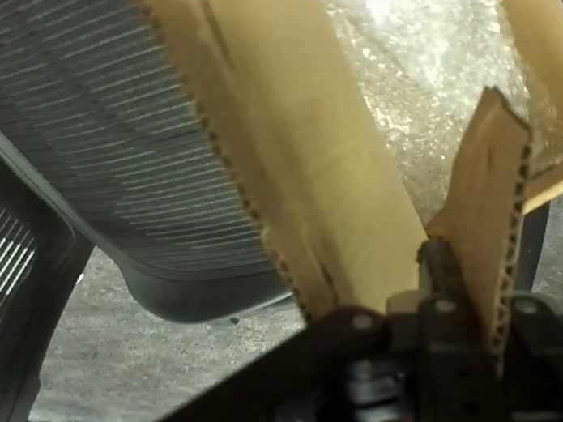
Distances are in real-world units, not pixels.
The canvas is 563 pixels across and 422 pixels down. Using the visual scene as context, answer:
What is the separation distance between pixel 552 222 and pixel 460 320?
116.5 centimetres

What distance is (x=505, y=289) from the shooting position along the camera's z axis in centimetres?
11.5

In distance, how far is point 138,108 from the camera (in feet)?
1.92

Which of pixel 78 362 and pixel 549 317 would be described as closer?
pixel 549 317

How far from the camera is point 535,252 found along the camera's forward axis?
3.956ft

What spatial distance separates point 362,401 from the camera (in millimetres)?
122

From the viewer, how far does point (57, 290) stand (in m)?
0.72

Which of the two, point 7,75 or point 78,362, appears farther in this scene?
point 78,362

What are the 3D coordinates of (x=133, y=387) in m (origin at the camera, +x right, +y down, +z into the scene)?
(-0.441, 0.532, 1.851)

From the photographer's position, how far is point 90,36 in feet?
1.76

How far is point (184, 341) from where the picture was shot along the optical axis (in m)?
1.65

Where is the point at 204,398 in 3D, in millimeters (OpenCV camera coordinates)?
(-12, 31, 100)

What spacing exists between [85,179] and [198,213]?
127mm

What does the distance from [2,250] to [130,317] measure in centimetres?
94.9

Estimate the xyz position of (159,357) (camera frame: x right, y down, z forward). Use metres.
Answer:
(-0.336, 0.411, 1.715)

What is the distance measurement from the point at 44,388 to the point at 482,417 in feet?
6.73

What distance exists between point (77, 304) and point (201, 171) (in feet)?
3.60

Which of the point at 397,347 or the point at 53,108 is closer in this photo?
the point at 397,347

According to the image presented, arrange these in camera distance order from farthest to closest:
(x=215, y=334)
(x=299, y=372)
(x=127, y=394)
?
(x=127, y=394), (x=215, y=334), (x=299, y=372)

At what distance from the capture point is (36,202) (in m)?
0.73

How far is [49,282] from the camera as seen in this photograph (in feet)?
2.34

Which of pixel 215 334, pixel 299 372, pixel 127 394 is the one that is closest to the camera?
pixel 299 372

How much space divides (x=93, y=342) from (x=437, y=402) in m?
1.73
